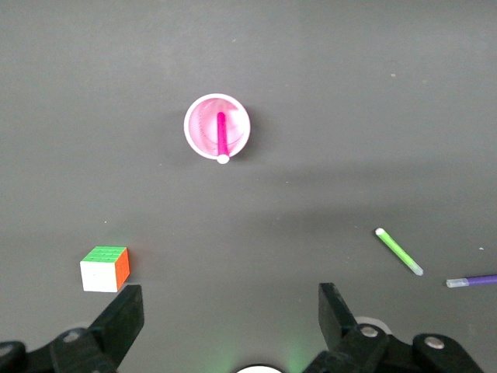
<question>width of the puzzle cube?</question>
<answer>To fit around the puzzle cube, the fingers should spread 3.4 inches.</answer>
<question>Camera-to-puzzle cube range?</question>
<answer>The scene depth at the puzzle cube is 20.6 inches.</answer>
